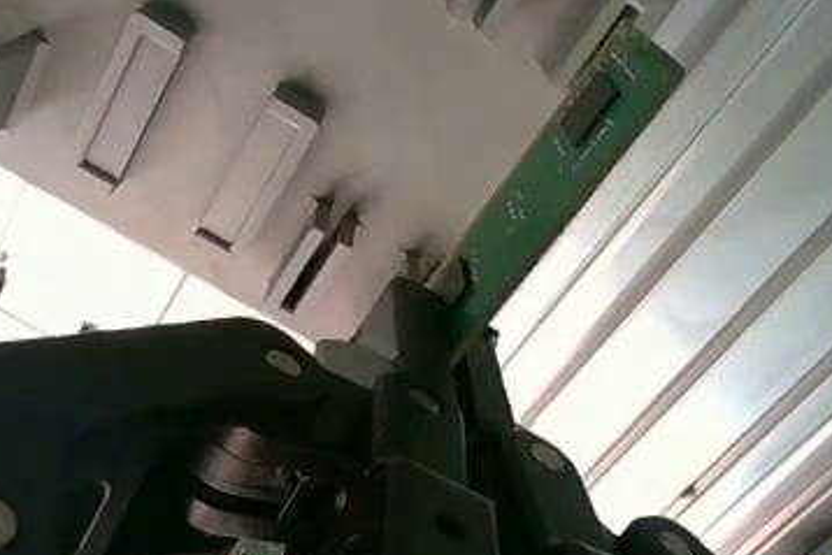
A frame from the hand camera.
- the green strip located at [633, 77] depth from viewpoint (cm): 13.7
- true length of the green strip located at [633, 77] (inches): 2.1
